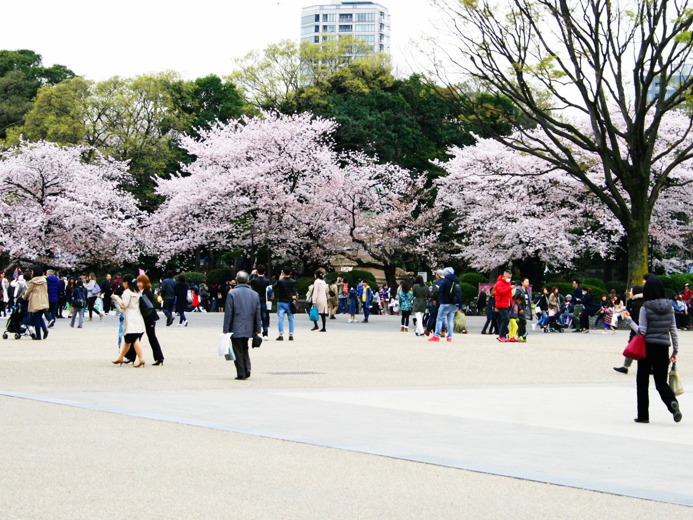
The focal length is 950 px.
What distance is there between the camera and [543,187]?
156 ft

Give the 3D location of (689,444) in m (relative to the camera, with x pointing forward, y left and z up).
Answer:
(8.41, -3.02, -1.62)

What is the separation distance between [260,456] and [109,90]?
58300mm

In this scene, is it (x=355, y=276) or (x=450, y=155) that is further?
(x=450, y=155)

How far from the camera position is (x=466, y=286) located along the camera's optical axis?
40.2 meters

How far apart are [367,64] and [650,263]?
23761mm

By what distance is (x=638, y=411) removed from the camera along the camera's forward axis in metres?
9.83

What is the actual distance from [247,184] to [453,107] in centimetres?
1498

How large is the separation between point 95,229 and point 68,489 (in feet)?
153

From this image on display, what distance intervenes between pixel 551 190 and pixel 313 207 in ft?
39.5

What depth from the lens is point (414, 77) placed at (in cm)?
6274

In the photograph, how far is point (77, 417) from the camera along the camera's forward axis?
30.6 ft

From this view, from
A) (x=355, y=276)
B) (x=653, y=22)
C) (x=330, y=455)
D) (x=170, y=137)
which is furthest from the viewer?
(x=170, y=137)

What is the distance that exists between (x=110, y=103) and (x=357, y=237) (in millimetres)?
21055

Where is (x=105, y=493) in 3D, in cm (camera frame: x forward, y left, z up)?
(588, 150, -145)

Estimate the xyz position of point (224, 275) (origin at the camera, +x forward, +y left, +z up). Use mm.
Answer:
(48564, 6265, -776)

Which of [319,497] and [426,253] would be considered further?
[426,253]

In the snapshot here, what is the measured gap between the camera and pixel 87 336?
24205 mm

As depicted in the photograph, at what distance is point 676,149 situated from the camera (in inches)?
1791

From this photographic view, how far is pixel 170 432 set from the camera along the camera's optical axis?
8.50 m

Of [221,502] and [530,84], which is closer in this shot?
[221,502]

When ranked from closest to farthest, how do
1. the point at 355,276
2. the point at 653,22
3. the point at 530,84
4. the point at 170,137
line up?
1. the point at 653,22
2. the point at 530,84
3. the point at 355,276
4. the point at 170,137

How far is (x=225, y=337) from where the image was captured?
13.4m
